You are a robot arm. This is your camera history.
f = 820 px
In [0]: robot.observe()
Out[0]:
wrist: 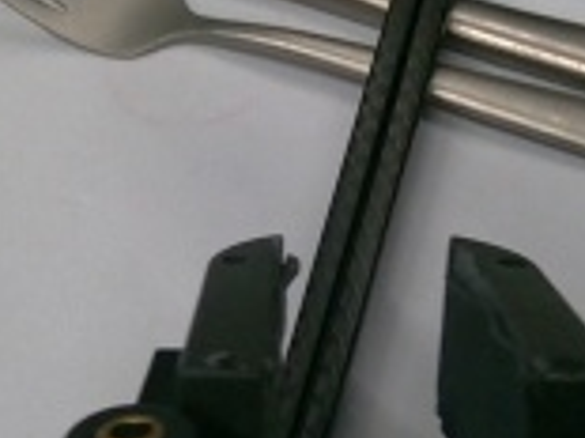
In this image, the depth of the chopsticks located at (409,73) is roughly 15 cm.
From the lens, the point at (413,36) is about 16 cm away.
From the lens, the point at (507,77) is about 16 cm away.
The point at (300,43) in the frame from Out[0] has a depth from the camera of 17 cm.
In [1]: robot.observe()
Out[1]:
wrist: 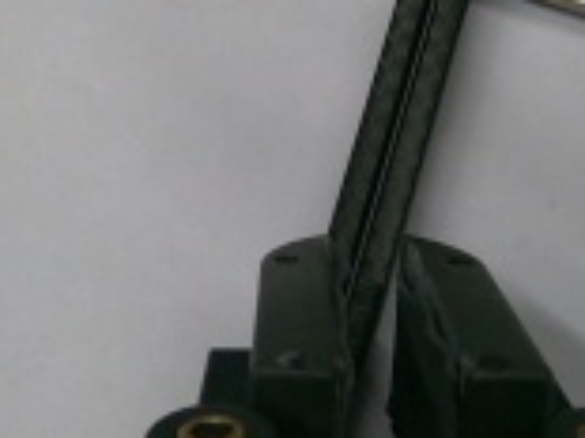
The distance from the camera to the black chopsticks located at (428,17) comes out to 14 cm.
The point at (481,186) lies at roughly 13 cm from the camera.
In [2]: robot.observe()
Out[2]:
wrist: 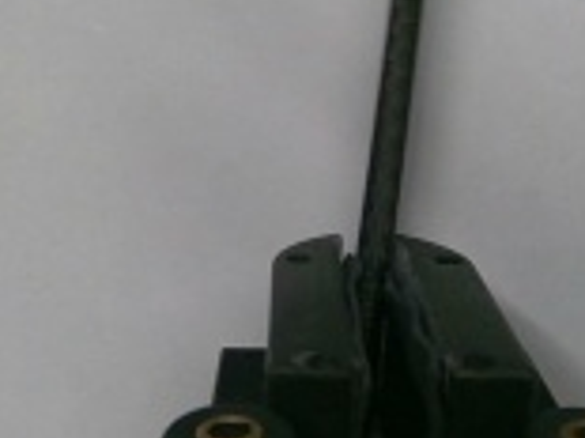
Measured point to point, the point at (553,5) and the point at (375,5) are 3 cm apart.
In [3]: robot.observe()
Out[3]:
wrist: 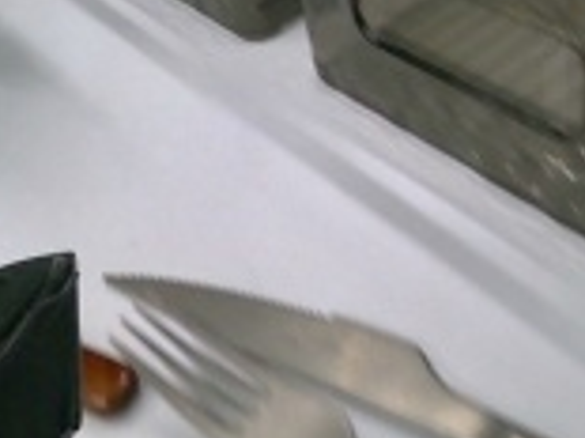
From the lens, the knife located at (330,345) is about 21 cm away.
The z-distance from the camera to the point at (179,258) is 25 cm.
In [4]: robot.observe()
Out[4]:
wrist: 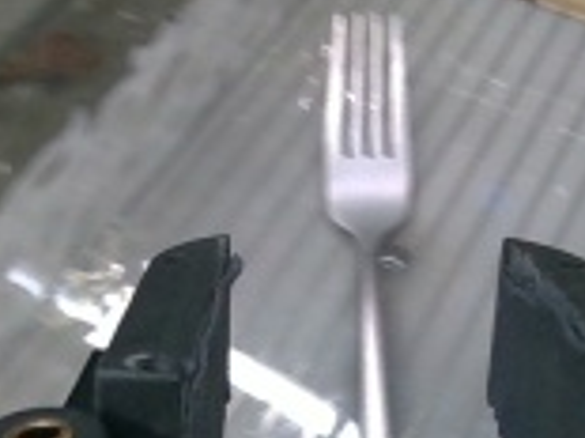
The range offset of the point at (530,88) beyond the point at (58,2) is 8 cm.
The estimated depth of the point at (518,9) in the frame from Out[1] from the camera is 14 cm.
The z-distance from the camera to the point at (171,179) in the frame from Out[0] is 16 cm.
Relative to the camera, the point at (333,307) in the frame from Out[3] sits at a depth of 22 cm.
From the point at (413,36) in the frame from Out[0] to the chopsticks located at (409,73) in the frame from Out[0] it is 1 cm.
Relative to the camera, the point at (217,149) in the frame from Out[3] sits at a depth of 28 cm.
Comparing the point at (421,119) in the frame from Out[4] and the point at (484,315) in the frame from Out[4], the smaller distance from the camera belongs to the point at (484,315) in the frame from Out[4].
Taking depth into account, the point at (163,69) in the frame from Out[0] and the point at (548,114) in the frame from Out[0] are 8 cm apart.
